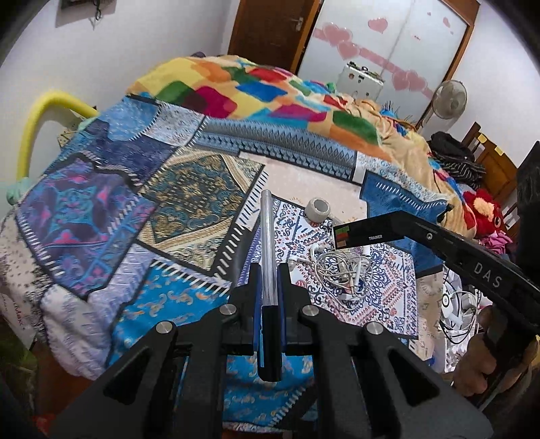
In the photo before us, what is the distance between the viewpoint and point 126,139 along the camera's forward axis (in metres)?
0.402

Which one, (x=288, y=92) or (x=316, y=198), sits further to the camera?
(x=288, y=92)

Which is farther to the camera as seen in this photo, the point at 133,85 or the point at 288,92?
the point at 288,92

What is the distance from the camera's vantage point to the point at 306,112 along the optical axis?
49.9 cm

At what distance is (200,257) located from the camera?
0.251 metres

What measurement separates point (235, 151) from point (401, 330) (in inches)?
19.55

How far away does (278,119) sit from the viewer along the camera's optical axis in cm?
46.5

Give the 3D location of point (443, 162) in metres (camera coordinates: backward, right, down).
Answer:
(-0.900, 1.054, -0.339)

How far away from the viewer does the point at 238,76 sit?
2.019 ft

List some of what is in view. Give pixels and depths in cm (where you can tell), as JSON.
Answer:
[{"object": "fan", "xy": [451, 100]}, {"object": "black card", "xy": [368, 233], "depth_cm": 17.0}, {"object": "yellow rail", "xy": [28, 126]}, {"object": "patterned bedspread", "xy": [189, 189], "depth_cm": 31.7}, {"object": "colourful blanket", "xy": [257, 91], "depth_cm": 57.8}, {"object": "tape roll", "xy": [318, 209], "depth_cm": 33.2}]

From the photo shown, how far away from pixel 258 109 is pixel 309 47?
1.614 meters

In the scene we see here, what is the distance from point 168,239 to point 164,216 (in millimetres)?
40

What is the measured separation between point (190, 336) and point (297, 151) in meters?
0.446

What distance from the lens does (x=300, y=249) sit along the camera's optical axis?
0.293m

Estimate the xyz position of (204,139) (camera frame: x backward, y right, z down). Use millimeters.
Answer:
(-478, -166, -198)

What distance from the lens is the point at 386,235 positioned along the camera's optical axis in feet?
0.510

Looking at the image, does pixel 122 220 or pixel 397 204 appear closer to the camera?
pixel 122 220

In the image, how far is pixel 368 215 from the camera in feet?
1.226
